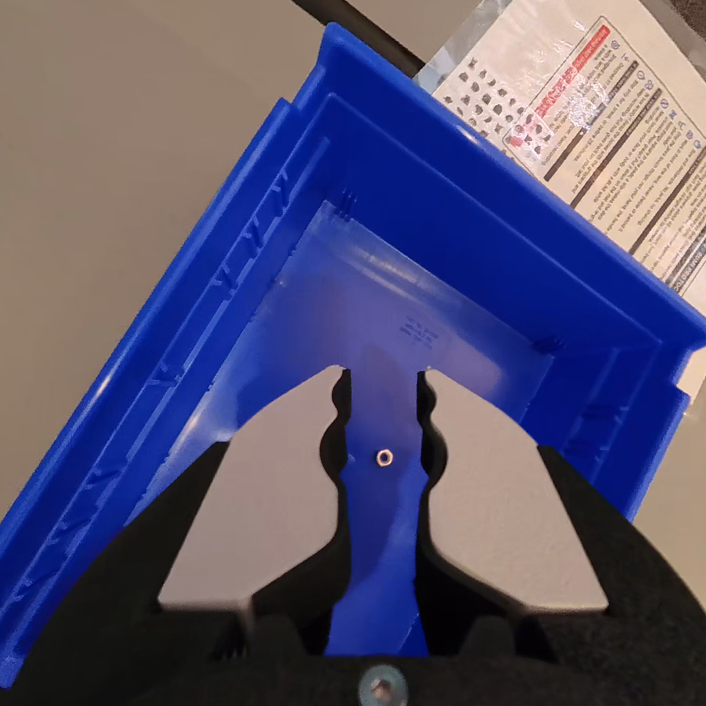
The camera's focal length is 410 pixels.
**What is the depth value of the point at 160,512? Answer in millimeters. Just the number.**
76

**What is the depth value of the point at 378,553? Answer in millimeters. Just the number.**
248

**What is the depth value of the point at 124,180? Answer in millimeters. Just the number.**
252

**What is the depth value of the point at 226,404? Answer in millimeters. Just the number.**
244

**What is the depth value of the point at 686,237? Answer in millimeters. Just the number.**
308

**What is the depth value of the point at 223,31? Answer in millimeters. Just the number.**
269

